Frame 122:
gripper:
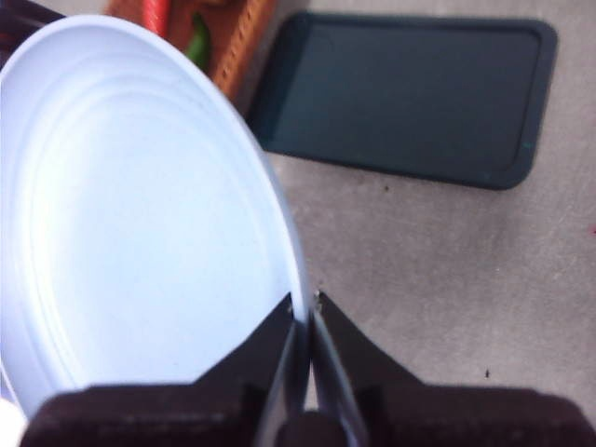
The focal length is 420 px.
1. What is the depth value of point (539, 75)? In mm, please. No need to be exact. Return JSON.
{"result_mm": 358}
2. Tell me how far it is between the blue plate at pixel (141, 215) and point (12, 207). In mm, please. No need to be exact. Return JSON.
{"result_mm": 75}
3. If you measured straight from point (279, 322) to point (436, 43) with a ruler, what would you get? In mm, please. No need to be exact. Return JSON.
{"result_mm": 377}
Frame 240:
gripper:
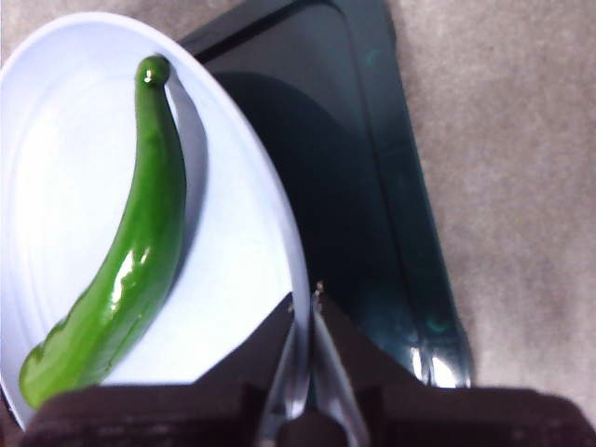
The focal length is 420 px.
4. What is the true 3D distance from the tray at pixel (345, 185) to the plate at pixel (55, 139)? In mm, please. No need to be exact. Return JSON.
{"result_mm": 138}
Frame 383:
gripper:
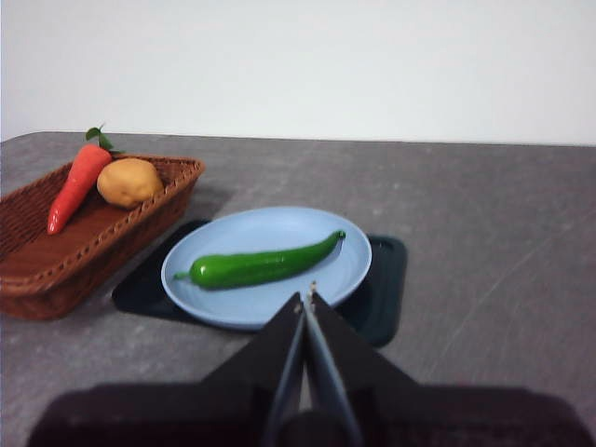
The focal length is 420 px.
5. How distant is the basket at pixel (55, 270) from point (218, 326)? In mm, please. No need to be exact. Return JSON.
{"result_mm": 139}
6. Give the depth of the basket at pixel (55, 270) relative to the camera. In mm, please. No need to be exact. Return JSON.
{"result_mm": 342}
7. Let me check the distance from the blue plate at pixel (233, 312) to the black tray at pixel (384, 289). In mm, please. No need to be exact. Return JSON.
{"result_mm": 139}
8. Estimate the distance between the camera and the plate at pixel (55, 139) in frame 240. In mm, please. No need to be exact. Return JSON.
{"result_mm": 192}
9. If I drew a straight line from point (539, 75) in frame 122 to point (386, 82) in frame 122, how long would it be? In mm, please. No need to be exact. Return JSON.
{"result_mm": 129}
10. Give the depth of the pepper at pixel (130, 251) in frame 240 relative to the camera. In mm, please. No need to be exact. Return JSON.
{"result_mm": 146}
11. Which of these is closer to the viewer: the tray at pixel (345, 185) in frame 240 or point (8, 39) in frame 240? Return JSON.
{"result": "tray at pixel (345, 185) in frame 240"}
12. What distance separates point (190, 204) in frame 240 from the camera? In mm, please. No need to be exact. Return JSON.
{"result_mm": 163}
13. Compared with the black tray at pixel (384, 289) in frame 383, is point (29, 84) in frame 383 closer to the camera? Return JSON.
{"result": false}
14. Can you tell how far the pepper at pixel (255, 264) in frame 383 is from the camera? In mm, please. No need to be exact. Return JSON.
{"result_mm": 387}
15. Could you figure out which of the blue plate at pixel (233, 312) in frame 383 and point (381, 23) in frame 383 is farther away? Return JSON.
{"result": "point (381, 23) in frame 383"}
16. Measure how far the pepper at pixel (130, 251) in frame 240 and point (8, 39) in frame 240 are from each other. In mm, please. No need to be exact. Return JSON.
{"result_mm": 184}
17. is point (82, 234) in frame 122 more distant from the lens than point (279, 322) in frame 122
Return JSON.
{"result": true}
